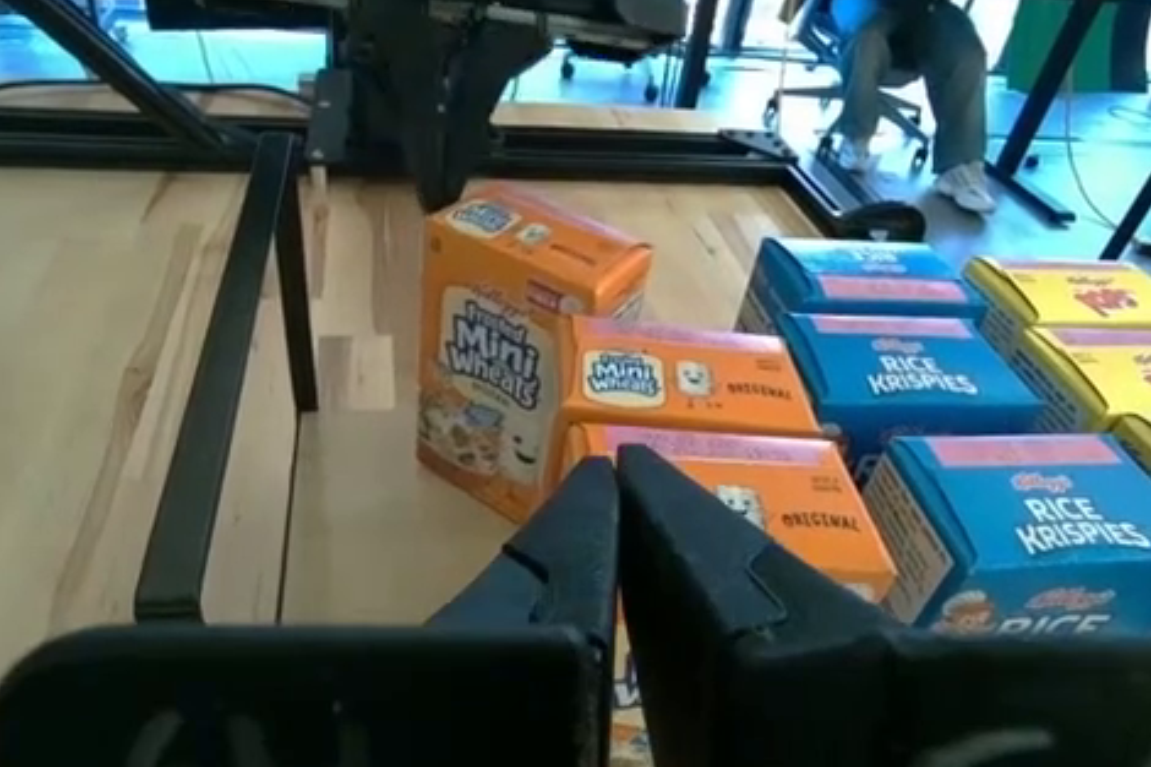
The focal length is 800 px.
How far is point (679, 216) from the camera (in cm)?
67.6
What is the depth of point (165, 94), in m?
0.617
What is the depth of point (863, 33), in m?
3.030
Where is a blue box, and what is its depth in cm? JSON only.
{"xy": [814, 275], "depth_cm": 27.6}
